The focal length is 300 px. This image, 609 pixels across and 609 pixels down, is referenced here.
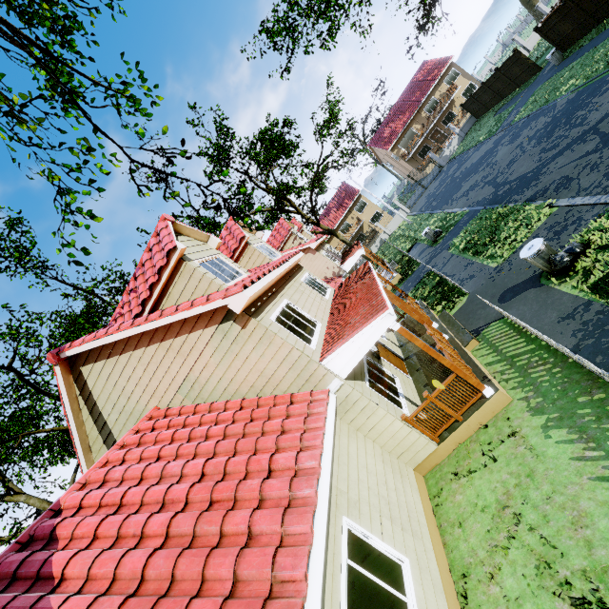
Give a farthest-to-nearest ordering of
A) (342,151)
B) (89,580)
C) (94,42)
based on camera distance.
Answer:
(342,151)
(94,42)
(89,580)

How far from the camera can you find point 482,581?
16.5ft

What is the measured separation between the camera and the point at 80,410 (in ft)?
28.3

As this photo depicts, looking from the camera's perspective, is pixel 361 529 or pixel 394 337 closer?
pixel 361 529

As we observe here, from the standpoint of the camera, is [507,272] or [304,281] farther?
[304,281]

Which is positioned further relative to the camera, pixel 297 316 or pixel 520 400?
pixel 297 316

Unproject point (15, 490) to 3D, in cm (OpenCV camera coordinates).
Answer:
(-2793, 1799, 2945)

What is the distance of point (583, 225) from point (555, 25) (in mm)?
20163

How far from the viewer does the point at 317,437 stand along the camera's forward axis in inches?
222

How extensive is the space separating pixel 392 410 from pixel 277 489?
12.5 feet

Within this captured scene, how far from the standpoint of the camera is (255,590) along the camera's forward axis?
3.47 meters

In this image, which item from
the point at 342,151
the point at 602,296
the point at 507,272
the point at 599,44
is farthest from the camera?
the point at 342,151

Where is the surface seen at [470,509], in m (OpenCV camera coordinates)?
(3.29, 4.06, 6.03)

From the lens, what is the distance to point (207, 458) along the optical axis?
18.8 ft

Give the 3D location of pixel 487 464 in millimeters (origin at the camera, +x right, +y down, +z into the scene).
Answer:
(3804, 3330, 6324)

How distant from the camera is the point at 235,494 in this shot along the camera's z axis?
480 centimetres

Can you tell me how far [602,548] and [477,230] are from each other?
13.2m

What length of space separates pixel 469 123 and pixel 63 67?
37.8 metres

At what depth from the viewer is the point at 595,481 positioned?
15.1 feet

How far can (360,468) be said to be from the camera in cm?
645

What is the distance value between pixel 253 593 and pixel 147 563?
157 centimetres

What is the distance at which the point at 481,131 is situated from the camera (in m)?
28.4

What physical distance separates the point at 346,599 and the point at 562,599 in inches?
114
